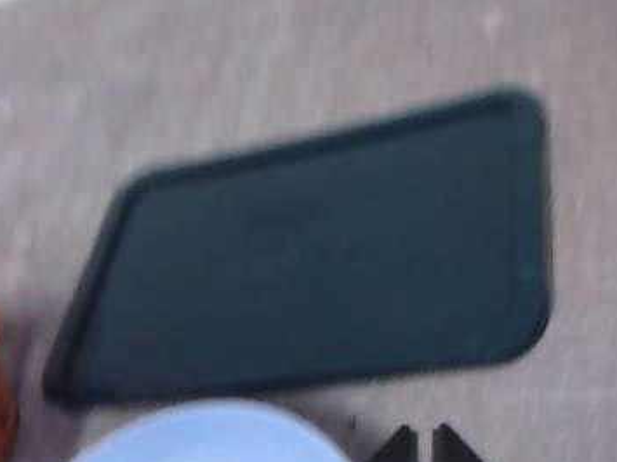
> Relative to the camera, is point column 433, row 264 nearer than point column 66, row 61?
yes
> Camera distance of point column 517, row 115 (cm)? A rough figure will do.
around 39 centimeters
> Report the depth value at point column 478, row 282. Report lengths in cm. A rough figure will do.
around 34 centimeters
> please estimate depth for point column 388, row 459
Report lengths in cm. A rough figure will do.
around 11 centimeters
